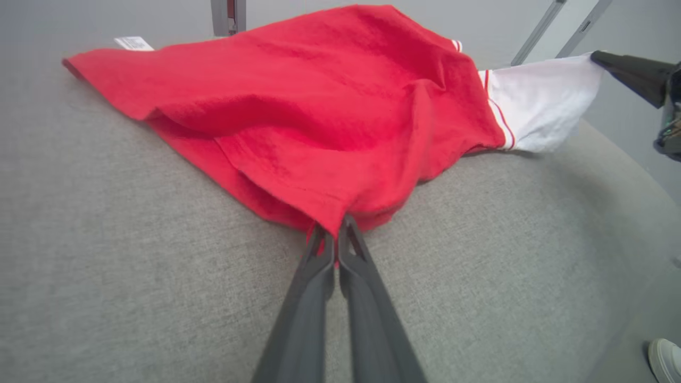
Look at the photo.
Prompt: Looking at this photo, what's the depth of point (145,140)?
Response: The camera is 171 mm from point (145,140).

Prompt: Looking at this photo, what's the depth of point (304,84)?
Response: The camera is 232 mm from point (304,84).

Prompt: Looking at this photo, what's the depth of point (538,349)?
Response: The camera is 160 mm from point (538,349).

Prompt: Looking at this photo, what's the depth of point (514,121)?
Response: The camera is 276 mm from point (514,121).

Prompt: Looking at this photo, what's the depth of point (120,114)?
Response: The camera is 181 mm from point (120,114).

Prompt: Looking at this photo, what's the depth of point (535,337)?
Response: The camera is 164 mm from point (535,337).

